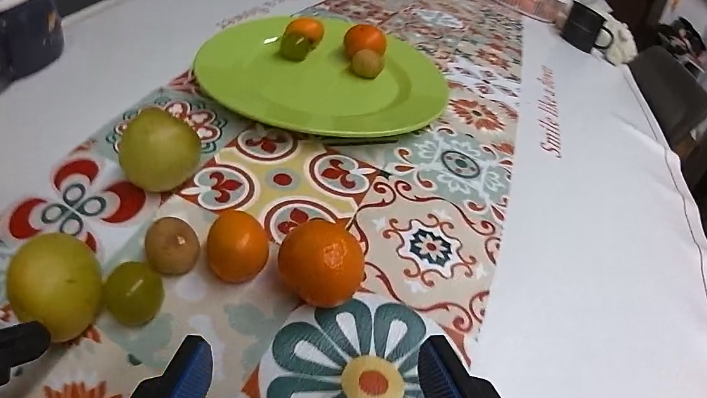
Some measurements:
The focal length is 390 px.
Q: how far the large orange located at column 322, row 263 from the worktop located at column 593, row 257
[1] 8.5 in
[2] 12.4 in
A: 1
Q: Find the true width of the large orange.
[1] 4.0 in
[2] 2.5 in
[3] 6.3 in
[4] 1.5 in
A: 4
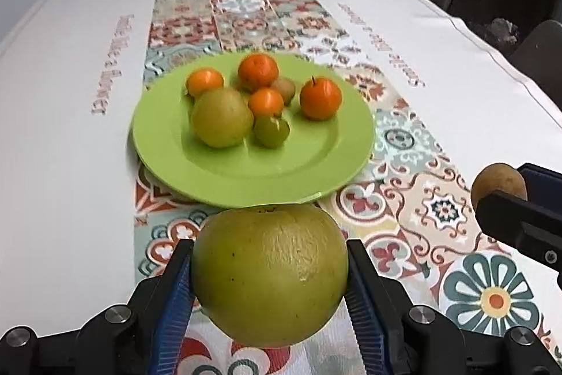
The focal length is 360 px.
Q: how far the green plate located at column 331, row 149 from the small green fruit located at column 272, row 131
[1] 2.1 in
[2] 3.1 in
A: 1
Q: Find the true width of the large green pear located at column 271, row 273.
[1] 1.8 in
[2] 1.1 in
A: 1
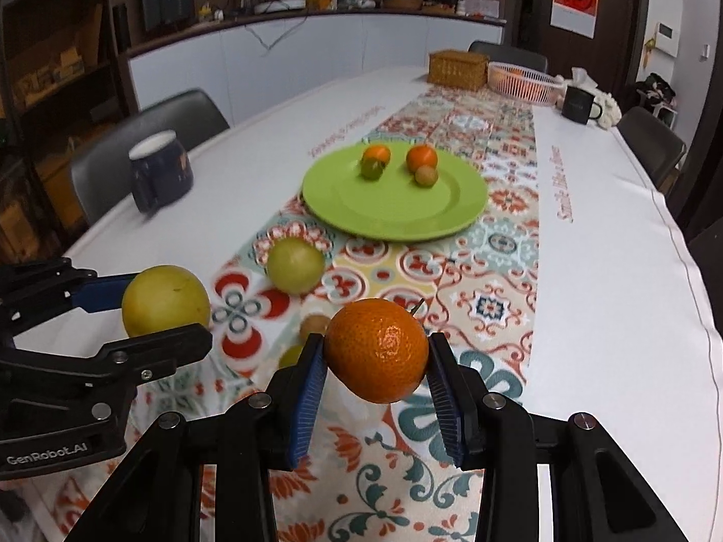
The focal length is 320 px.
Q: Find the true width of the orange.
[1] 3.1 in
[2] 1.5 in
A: 2
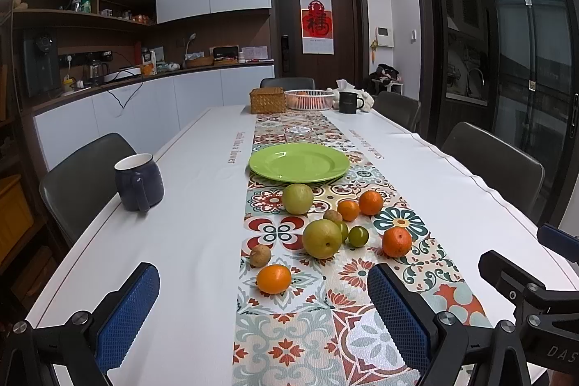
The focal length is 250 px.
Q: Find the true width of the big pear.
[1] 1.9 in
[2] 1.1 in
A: 1
